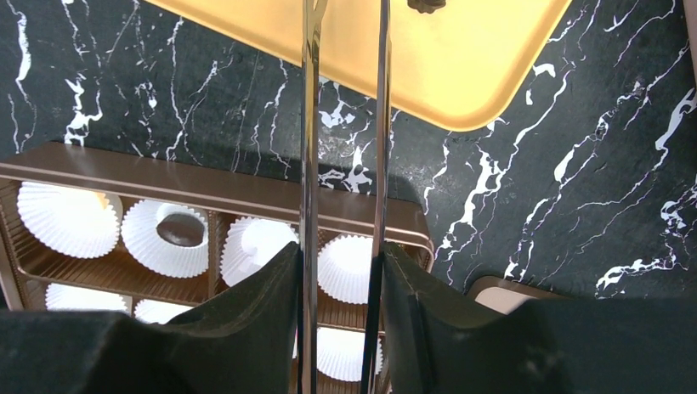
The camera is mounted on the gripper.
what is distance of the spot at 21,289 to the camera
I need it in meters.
around 0.295 meters
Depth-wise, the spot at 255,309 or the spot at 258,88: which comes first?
the spot at 255,309
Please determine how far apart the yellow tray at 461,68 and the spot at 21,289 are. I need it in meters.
around 0.384 meters
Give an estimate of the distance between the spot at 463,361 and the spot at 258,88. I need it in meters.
around 0.253 meters
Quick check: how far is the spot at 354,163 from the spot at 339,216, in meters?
around 0.051 meters
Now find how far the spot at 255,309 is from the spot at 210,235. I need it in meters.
around 0.206 meters
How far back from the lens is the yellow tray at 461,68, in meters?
around 0.254 meters
